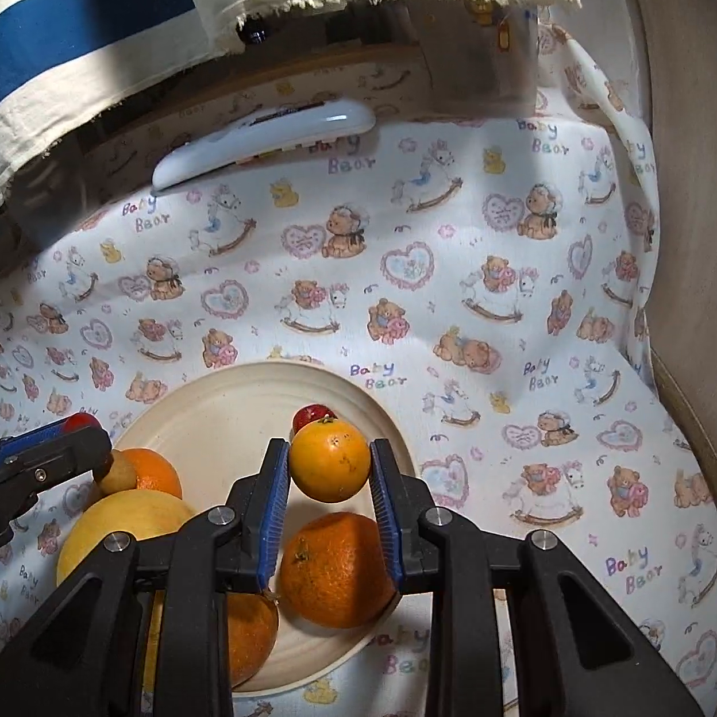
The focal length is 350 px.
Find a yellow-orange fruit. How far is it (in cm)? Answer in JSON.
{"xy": [330, 459], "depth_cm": 10.5}
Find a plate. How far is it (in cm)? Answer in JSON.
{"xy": [214, 407], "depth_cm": 22.6}
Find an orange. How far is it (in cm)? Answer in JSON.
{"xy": [334, 567], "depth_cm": 10.8}
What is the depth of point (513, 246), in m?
0.196
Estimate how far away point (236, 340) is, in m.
0.265
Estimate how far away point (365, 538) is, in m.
0.117
